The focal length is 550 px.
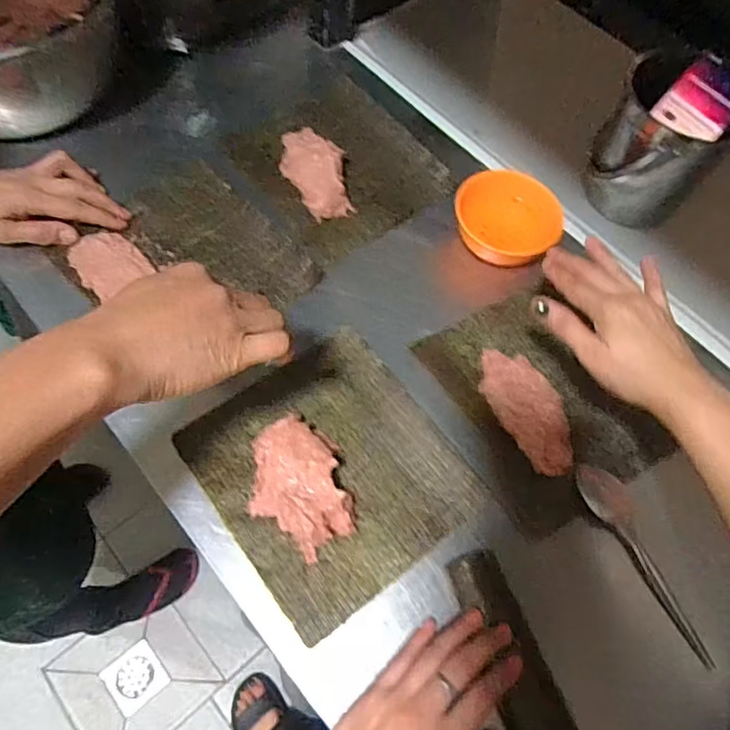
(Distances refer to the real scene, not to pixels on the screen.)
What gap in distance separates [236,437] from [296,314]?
12.8 centimetres

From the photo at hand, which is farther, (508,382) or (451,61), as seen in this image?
(451,61)

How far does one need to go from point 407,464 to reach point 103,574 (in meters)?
0.912

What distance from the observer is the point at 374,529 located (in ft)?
1.453

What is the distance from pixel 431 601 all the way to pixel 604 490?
0.174m

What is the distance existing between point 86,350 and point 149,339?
0.033 metres

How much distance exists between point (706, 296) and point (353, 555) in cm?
47.5

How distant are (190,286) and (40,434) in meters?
0.118

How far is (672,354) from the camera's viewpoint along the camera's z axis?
375mm

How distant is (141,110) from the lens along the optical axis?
62.3 cm

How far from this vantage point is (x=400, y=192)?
0.595m

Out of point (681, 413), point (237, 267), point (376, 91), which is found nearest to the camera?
point (681, 413)

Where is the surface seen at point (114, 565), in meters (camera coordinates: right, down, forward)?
(-0.509, 0.408, 1.121)

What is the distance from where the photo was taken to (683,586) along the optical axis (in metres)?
0.445

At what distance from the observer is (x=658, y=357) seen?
374 mm

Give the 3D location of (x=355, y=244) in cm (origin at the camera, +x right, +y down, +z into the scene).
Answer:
(-1.0, -12.3, 56.6)

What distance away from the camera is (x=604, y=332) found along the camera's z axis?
1.291 ft

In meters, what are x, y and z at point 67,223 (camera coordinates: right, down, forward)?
(-0.282, -0.134, 0.524)

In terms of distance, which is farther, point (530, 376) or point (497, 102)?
point (497, 102)

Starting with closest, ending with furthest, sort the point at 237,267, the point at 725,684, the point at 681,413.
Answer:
the point at 681,413, the point at 725,684, the point at 237,267

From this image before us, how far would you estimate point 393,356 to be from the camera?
0.510 metres

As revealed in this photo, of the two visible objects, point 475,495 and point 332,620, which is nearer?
point 332,620

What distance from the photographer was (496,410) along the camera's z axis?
48.4cm
